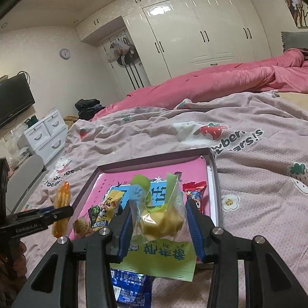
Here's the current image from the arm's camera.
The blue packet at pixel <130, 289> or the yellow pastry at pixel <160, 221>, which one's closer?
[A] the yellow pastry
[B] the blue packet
A
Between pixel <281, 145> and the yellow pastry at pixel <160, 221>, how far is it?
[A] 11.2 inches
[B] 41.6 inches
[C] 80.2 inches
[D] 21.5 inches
A
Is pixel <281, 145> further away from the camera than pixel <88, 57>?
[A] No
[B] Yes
A
